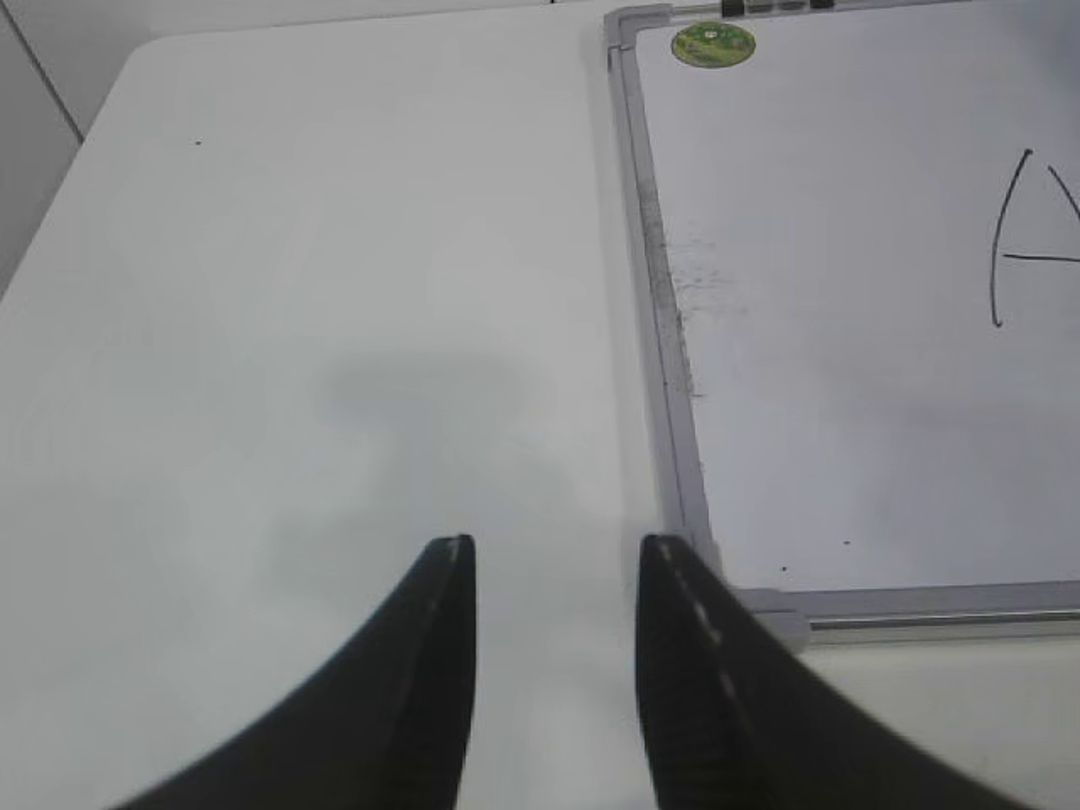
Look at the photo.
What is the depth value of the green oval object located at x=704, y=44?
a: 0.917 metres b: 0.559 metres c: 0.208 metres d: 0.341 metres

b

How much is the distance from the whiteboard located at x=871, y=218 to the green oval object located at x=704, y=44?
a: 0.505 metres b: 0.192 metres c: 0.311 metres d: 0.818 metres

b

